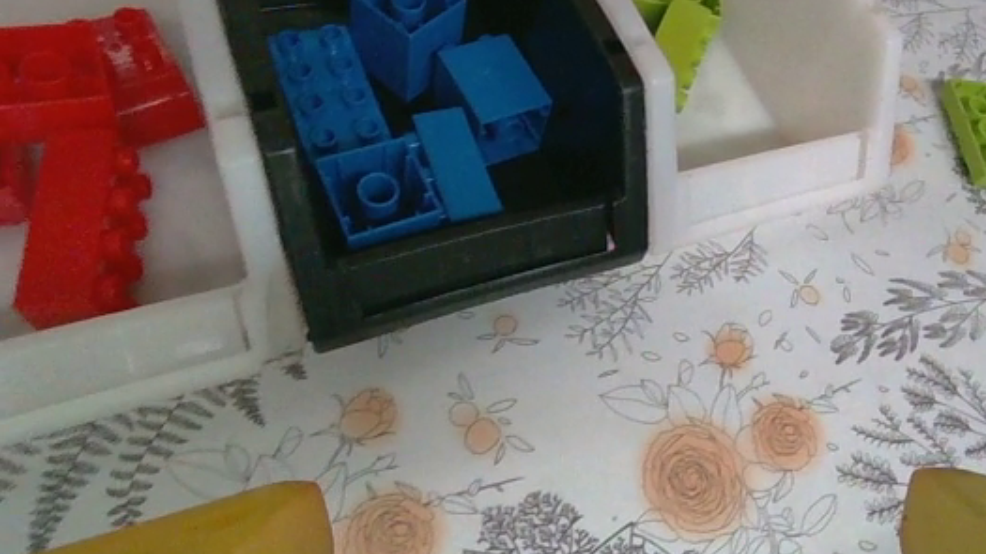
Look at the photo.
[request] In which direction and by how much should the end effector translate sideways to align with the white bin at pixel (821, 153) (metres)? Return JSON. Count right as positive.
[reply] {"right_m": 0.087}
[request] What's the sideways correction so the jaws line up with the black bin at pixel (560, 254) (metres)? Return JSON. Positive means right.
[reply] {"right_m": -0.017}
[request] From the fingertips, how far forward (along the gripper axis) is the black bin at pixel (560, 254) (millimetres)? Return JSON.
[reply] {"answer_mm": 159}
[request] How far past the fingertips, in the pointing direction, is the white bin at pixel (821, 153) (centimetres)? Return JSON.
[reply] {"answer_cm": 21.5}
